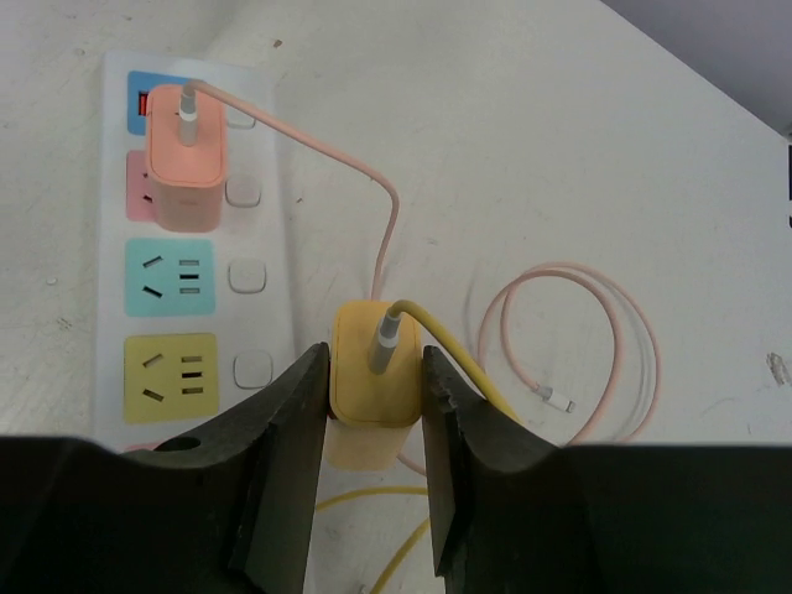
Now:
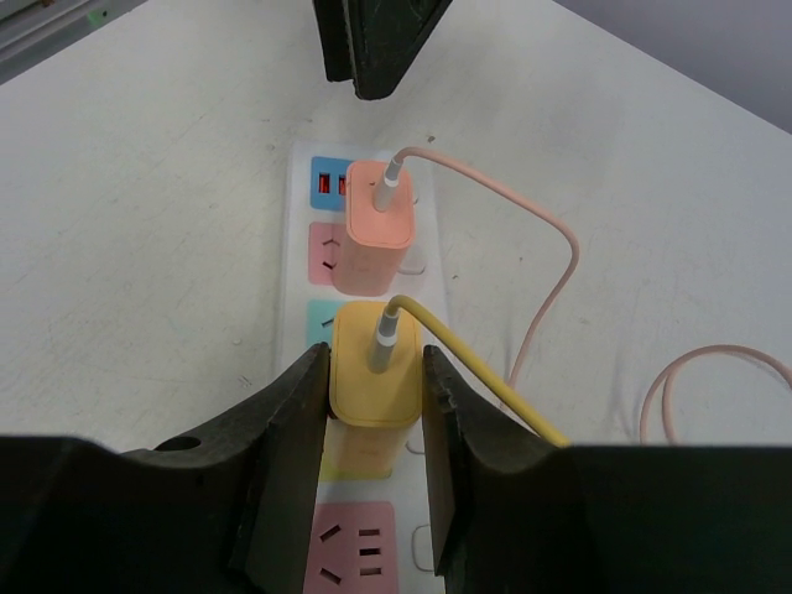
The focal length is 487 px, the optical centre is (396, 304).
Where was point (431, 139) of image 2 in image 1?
[277, 43]
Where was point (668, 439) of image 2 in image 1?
[503, 349]
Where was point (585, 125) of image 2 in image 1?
[451, 30]
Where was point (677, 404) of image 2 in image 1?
[515, 316]
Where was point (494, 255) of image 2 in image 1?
[344, 177]
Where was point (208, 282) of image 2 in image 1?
[13, 218]
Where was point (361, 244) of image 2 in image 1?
[165, 182]
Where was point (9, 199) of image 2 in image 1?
out of view
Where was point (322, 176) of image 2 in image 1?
[142, 95]
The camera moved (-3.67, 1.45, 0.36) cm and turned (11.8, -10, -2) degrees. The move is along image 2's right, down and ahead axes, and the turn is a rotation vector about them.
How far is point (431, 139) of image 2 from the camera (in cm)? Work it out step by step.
Same point in image 1: (277, 43)
Lens distortion: small
With the camera's turn undone = (277, 43) rotated by (-11.8, 10, 2) degrees = (377, 163)
Disparity in x = 377 − 431 = -54 px
Pixels from centre = 377 − 396 = -19 px
Depth = (focal length × move right − pixels from centre × move ahead) ÷ disparity = (487 × (-3.67) − (-19) × 0.36) ÷ (-54) = (-1787.29 − (-6.84)) ÷ (-54) = -1780.45 ÷ (-54) = 33.0 cm
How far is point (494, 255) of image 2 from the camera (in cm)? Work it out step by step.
Same point in image 1: (344, 177)
Lens distortion: small
With the camera's turn undone = (344, 177) rotated by (-11.8, 10, 2) degrees = (432, 280)
Disparity in x = 432 − 494 = -62 px
Pixels from centre = 432 − 396 = 36 px
Depth = (focal length × move right − pixels from centre × move ahead) ÷ disparity = (487 × (-3.67) − 36 × 0.36) ÷ (-62) = (-1787.29 − 12.96) ÷ (-62) = -1800.25 ÷ (-62) = 29.0 cm
